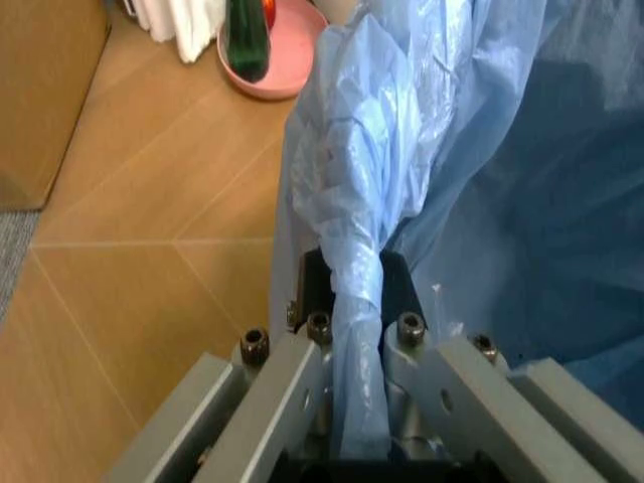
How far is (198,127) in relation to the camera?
1.802ft

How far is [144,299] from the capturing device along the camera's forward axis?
1.434 ft

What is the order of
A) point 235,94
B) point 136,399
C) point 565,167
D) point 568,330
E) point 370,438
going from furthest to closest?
point 235,94 → point 136,399 → point 568,330 → point 565,167 → point 370,438

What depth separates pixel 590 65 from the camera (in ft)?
0.564

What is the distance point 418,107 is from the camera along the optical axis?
0.120m

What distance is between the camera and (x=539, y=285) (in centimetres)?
22.7

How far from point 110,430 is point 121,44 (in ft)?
1.702

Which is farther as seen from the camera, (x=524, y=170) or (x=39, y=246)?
(x=39, y=246)

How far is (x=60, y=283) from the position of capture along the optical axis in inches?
17.24

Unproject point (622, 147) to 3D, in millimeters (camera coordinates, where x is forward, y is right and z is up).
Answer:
(174, 162, 38)

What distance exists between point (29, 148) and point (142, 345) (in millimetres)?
262

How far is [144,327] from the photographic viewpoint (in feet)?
1.390

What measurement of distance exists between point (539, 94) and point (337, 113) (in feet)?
0.503

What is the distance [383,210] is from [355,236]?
1.6cm

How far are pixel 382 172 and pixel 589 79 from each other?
0.486 ft

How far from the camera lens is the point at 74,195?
1.602 feet

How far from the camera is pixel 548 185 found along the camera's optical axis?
206 millimetres

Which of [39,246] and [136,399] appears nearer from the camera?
[136,399]

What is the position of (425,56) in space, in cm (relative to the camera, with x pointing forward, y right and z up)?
(12.1, 3.9, 5.2)

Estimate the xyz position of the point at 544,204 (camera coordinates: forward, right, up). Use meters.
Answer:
(0.210, 0.146, 0.018)

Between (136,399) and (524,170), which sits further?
(136,399)

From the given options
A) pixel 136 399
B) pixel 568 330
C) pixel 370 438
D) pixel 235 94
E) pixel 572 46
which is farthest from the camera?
pixel 235 94
